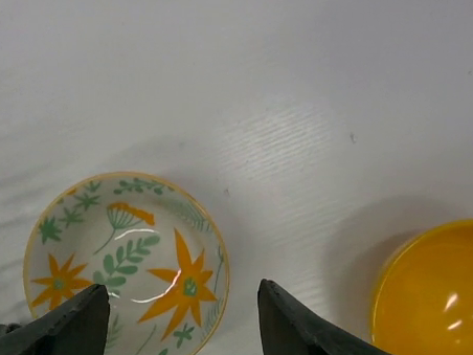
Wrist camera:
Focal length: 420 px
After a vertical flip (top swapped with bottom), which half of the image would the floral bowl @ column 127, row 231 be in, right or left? left
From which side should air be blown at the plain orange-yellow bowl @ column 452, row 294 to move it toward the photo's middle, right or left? right
